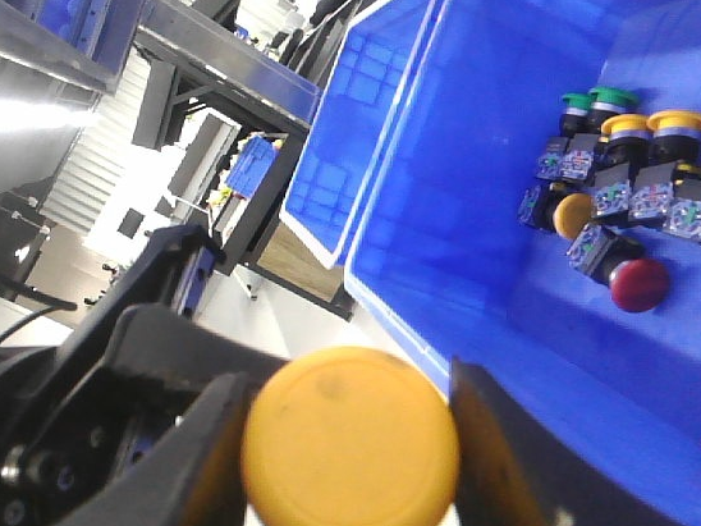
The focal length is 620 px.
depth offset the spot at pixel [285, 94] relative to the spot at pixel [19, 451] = 80.7 centimeters
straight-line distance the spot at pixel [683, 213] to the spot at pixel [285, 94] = 69.7 centimeters
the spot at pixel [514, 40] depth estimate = 54.2 centimeters
